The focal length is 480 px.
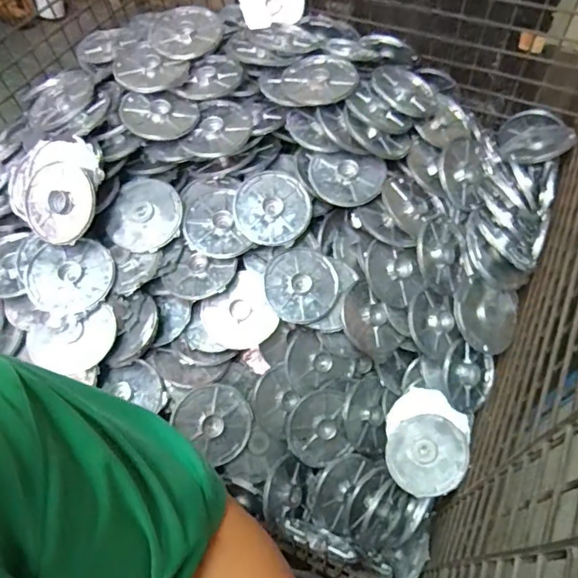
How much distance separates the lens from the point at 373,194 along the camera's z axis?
2.847ft

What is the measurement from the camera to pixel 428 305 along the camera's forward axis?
0.862 meters

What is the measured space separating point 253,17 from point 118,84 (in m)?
0.432

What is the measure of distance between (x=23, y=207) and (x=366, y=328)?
25.20 inches

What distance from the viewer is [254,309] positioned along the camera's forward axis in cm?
87.4

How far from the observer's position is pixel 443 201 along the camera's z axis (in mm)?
905

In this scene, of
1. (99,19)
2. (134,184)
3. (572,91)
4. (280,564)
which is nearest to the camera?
(280,564)

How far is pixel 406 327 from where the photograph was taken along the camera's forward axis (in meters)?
0.867

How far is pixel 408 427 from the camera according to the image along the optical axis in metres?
0.857

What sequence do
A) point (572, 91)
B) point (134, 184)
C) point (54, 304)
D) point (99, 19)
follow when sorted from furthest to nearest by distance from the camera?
point (99, 19) → point (572, 91) → point (134, 184) → point (54, 304)

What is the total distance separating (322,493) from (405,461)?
0.539 ft

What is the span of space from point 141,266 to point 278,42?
501mm

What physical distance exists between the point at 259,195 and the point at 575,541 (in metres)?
0.715

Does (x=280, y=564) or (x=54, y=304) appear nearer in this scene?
(x=280, y=564)

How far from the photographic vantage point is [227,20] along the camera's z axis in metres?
1.188

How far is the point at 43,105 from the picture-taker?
93.3cm

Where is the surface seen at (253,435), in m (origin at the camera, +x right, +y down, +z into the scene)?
(-0.064, 0.267, 0.873)

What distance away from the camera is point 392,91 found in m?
0.901

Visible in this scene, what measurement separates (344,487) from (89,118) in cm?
81.9

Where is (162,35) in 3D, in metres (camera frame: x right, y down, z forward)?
(-0.249, -0.501, 0.946)

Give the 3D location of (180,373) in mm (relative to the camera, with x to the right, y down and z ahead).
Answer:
(-198, 155, 880)

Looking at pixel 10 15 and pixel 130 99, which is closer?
pixel 130 99

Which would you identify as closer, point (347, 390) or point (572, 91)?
point (347, 390)
